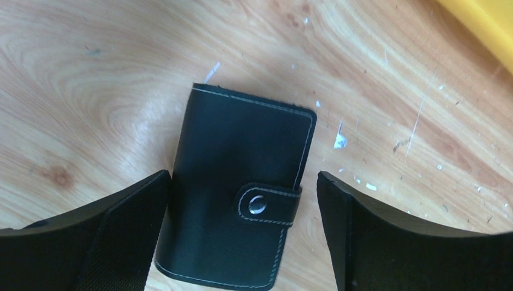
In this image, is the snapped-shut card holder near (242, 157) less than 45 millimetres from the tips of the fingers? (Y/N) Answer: Y
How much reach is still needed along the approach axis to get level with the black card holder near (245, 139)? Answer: about 6 millimetres
